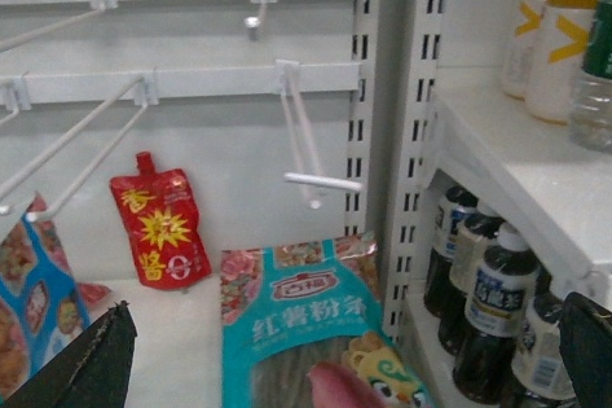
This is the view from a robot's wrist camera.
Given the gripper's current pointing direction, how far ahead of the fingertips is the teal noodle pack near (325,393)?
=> 236 mm
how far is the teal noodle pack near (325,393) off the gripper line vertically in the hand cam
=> 297 mm down
